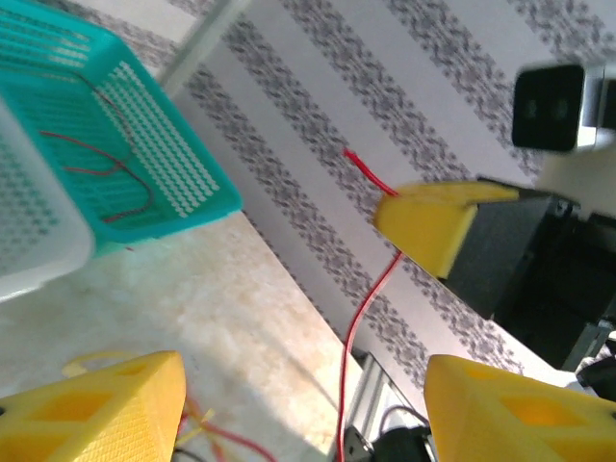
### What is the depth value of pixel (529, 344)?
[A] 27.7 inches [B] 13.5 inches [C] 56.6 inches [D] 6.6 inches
D

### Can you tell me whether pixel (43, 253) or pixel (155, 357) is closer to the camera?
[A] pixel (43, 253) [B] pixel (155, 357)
B

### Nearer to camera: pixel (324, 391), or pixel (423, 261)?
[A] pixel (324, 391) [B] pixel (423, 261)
B

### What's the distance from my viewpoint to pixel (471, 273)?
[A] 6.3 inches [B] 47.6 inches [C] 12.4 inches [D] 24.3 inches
A

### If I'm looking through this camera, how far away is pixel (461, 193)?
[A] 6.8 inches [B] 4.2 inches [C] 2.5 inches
A

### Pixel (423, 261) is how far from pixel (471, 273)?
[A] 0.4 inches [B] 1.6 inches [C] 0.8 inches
C

